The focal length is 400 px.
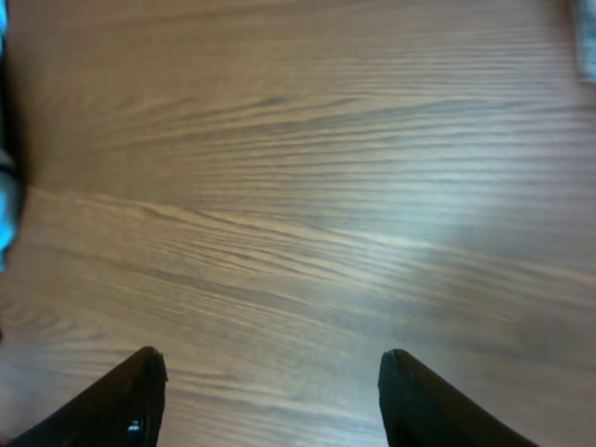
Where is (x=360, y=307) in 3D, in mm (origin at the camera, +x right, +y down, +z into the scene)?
(55, 75, 366)

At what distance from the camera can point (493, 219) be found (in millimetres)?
330

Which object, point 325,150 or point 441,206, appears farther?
point 325,150

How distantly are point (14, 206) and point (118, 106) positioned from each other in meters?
0.21

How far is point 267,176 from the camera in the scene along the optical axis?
39.7 centimetres

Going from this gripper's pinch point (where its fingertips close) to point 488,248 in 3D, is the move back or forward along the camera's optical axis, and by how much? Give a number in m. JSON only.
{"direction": "forward", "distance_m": 0.237}

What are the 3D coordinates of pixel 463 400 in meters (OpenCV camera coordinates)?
(0.027, 0.029, 0.068)

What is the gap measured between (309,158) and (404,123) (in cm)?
8.9

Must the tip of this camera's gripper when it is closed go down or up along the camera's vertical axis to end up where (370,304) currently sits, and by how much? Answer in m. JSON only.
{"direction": "down", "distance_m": 0.038}

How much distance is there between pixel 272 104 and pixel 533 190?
237mm

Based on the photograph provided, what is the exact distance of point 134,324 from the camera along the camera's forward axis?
0.46 m

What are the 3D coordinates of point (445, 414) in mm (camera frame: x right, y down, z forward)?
(23, 30, 64)

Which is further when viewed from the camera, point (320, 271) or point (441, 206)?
point (320, 271)

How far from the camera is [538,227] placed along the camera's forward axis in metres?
0.32

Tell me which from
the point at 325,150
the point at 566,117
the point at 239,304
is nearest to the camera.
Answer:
the point at 566,117

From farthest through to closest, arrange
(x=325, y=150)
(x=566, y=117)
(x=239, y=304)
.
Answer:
(x=239, y=304) → (x=325, y=150) → (x=566, y=117)

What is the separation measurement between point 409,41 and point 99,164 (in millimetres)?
367

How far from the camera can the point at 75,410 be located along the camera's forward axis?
6.1 centimetres

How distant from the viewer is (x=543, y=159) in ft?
1.04

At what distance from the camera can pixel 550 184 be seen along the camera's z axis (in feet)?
1.04

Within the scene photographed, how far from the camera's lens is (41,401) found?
50.9 centimetres

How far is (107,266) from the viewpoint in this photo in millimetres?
469

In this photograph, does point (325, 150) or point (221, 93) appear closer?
point (325, 150)

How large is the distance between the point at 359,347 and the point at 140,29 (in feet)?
1.38

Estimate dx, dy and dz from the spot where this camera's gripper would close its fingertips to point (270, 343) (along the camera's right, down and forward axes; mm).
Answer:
(-21, 84, 302)

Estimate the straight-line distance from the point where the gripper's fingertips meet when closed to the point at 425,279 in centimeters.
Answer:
27.8

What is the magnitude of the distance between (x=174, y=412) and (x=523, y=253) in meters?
0.38
